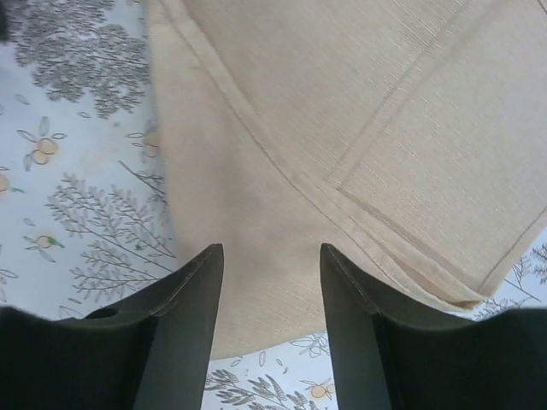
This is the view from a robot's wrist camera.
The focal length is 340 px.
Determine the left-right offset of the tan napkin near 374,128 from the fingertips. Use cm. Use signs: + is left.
-6.7
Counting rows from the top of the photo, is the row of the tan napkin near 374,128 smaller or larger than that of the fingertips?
smaller
